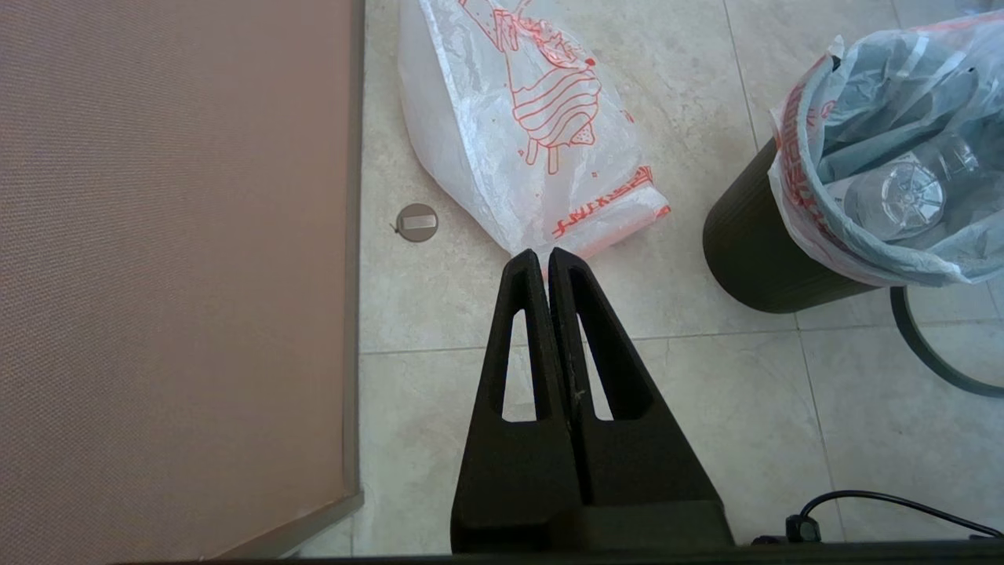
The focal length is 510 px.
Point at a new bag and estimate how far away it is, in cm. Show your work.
Pixel: (533, 133)
Opposite edges: (422, 165), (609, 72)
Size in pixels = √((609 − 422)² + (165 − 72)²) = 209 px
Actual size ≈ 29.8 cm
Depth = focal length × actual size ÷ size in pixels = 510 × 29.8 ÷ 209 = 72.7 cm
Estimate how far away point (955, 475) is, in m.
0.665
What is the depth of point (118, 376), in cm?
27.4
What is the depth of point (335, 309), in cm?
58.2
